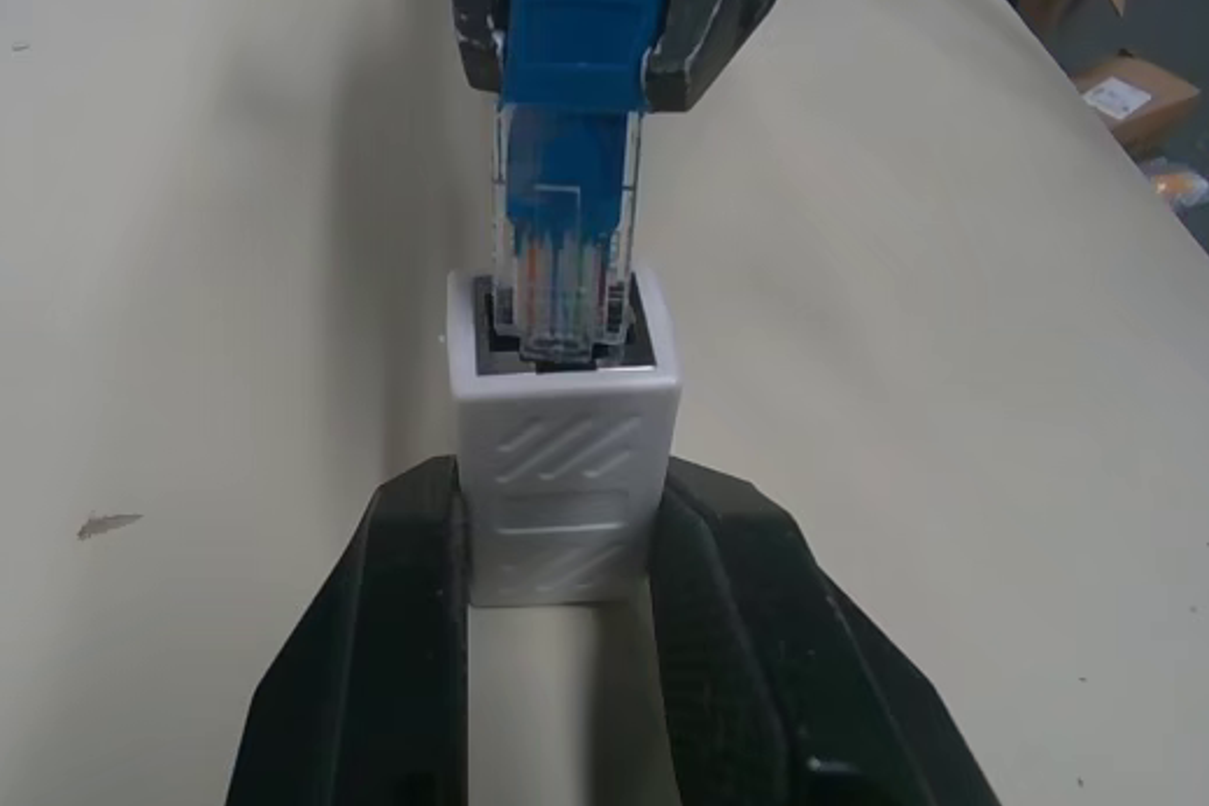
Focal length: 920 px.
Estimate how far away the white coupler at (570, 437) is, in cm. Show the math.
True size ≈ 1.9 cm
Endpoints: (458, 442), (672, 434)
Apparent size = √((672 − 458)² + (442 − 434)²) = 214 px
Depth = focal length × true size ÷ apparent size = 920 × 1.9 ÷ 214 = 8.2 cm
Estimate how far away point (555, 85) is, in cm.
7.3
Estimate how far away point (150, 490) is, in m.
0.11
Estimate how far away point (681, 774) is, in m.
0.08
